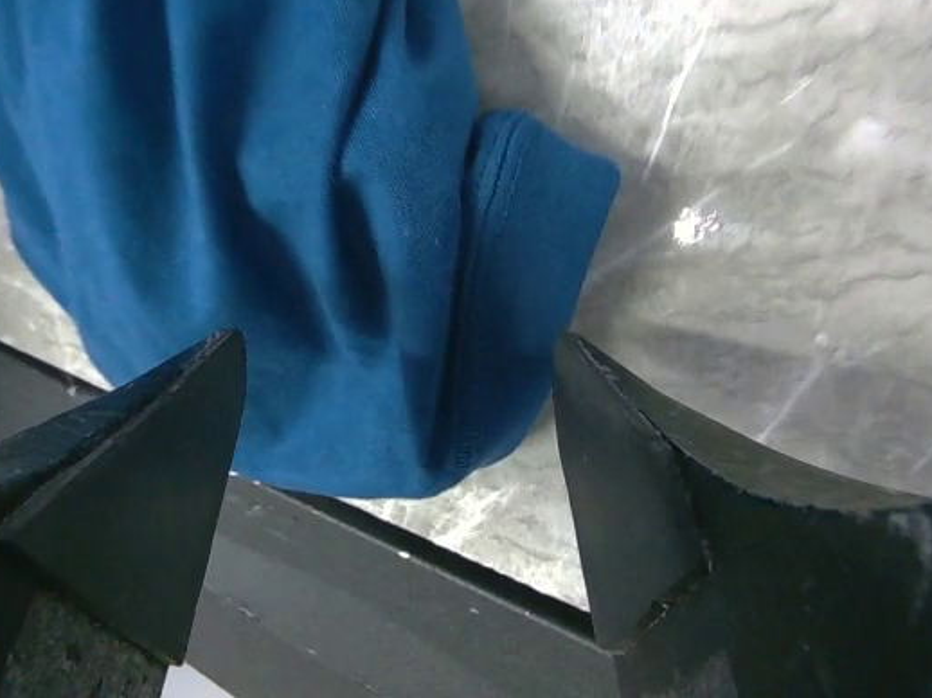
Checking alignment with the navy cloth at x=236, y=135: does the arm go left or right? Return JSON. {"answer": "left"}
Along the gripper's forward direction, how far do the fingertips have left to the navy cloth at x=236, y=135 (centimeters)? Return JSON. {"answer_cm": 2.9}
